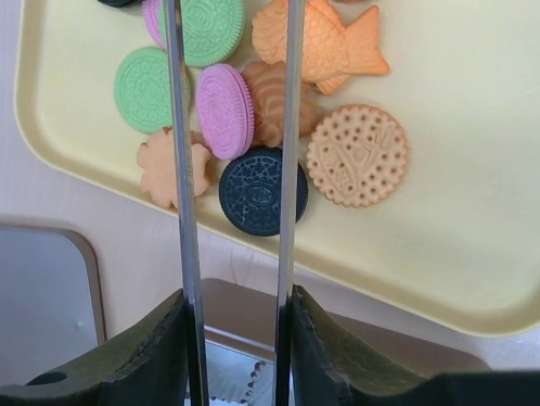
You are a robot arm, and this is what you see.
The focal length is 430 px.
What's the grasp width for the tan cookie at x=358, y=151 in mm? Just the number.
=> 47
